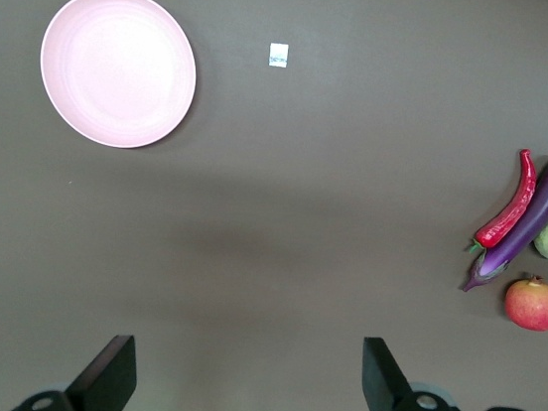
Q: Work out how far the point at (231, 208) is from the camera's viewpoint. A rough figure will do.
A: 23 in
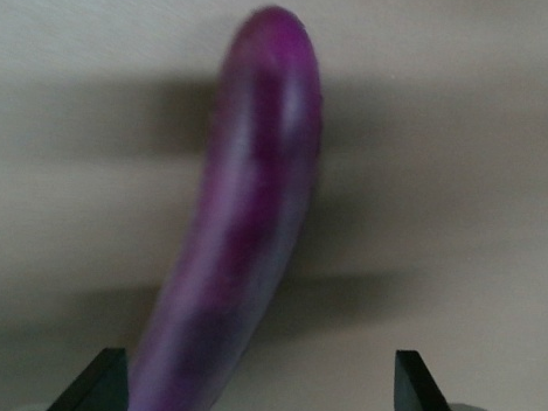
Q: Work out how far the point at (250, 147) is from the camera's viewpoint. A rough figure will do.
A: 6 in
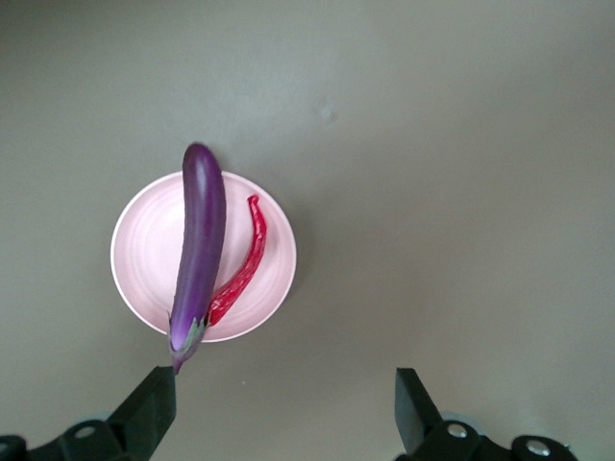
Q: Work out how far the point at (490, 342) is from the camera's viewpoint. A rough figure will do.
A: 21 in
